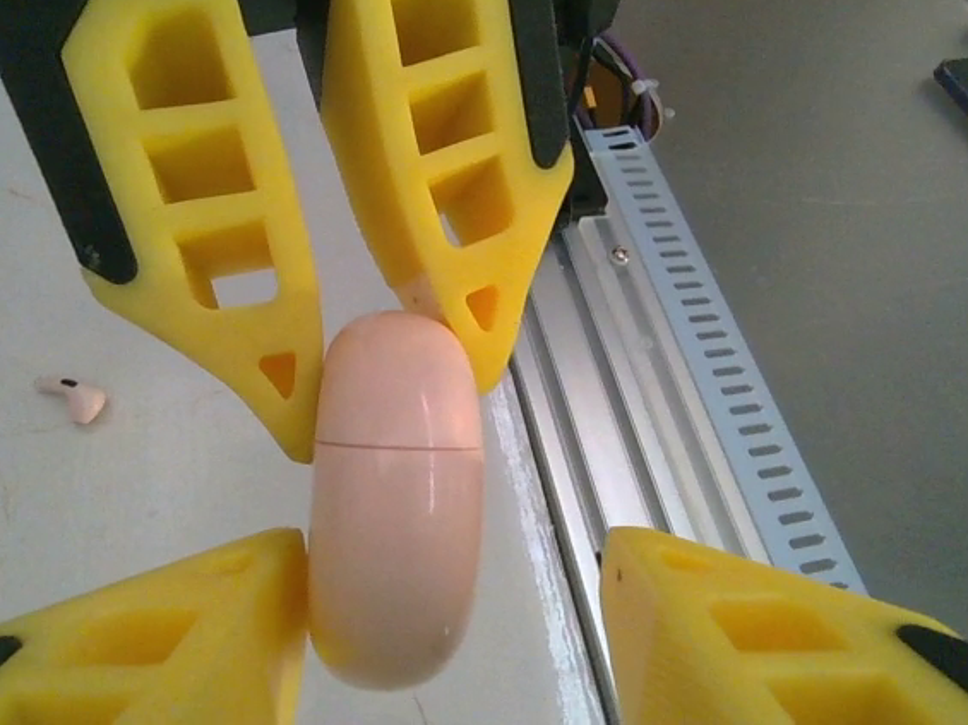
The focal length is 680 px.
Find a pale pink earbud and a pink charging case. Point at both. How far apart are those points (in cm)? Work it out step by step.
Pale pink earbud: at (72, 400), depth ~ 28.0 cm
Pink charging case: at (394, 520), depth ~ 7.4 cm
Difference in the image plane ~ 15.1 cm
Depth difference = 28.0 - 7.4 = 20.6 cm
Straight-line distance = sqrt(difference in the image plane**2 + depth difference**2) = sqrt(15.1**2 + 20.6**2) = 25.5 cm
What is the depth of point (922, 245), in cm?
42.4
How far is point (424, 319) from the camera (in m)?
0.088
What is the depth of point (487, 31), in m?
0.084
